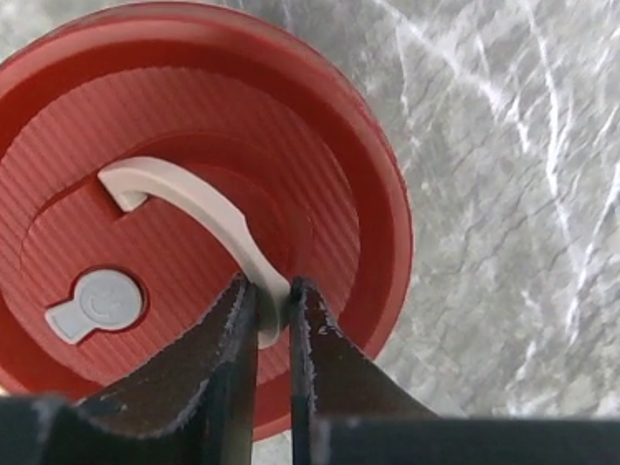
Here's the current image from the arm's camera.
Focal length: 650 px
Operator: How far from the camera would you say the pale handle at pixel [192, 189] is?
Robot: 14.9 cm
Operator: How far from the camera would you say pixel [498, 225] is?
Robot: 26.5 cm
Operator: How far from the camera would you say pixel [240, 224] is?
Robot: 14.8 cm
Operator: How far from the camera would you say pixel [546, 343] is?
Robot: 28.4 cm
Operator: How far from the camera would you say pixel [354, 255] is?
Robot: 17.6 cm
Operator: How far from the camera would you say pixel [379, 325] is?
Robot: 17.7 cm
